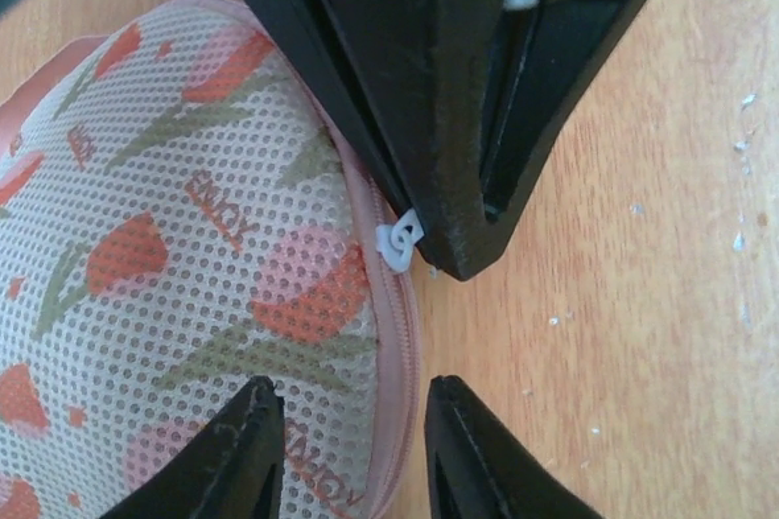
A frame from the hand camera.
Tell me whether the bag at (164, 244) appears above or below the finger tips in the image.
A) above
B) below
A
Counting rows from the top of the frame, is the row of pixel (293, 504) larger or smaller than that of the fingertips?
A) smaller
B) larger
B
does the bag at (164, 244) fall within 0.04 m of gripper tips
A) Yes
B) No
B
